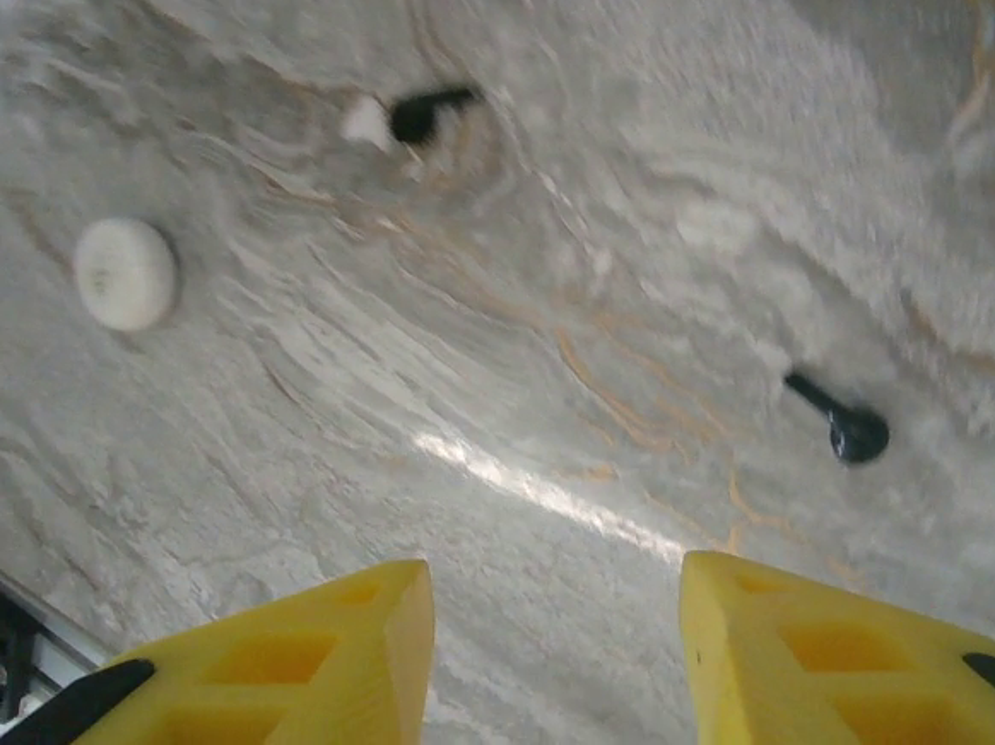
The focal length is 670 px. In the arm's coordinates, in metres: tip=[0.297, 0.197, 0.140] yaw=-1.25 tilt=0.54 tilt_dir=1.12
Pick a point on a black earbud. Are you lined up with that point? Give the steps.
Black earbud: pixel (857, 433)
Going straight down, the gripper lands at: (714, 420)
Gap right in the image ≈ 0.040 m
Gap up in the image ≈ 0.000 m
Image right, in the arm's axes = (cos(yaw), sin(yaw)) = (cos(-1.25), sin(-1.25)) = (0.315, -0.949)
Image up, in the arm's axes = (-sin(yaw), cos(yaw)) = (0.949, 0.315)
Move = gap right * image right + gap up * image up = 0.040 * (0.315, -0.949) + 0.000 * (0.949, 0.315) = (0.013, -0.038) m
Goal = tip + move = (0.297, 0.197) + (0.013, -0.038) = (0.310, 0.159) m
Length of the move = sqrt(0.013^2 + (-0.038)^2) = 0.040 m
Lined up (within 0.02 m)? 0.040 >= 0.02, so no
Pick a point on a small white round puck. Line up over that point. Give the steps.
Small white round puck: pixel (123, 262)
Going straight down, the gripper lands at: (714, 420)
Gap right in the image ≈ -0.240 m
Gap up in the image ≈ 0.058 m
Image right, in the arm's axes = (cos(yaw), sin(yaw)) = (cos(-1.25), sin(-1.25)) = (0.315, -0.949)
Image up, in the arm's axes = (-sin(yaw), cos(yaw)) = (0.949, 0.315)
Move = gap right * image right + gap up * image up = -0.240 * (0.315, -0.949) + 0.058 * (0.949, 0.315) = (-0.021, 0.246) m
Goal = tip + move = (0.297, 0.197) + (-0.021, 0.246) = (0.276, 0.443) m
Length of the move = sqrt((-0.021)^2 + 0.246^2) = 0.247 m
Lined up to begin with (within 0.02 m)? 0.247 >= 0.02, so no
